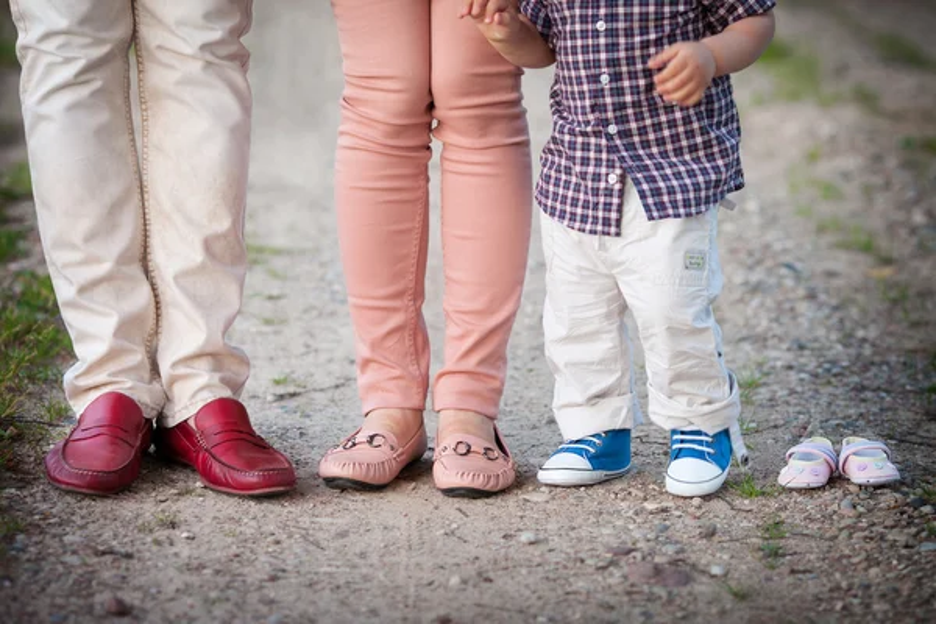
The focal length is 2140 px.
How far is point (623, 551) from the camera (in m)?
2.54
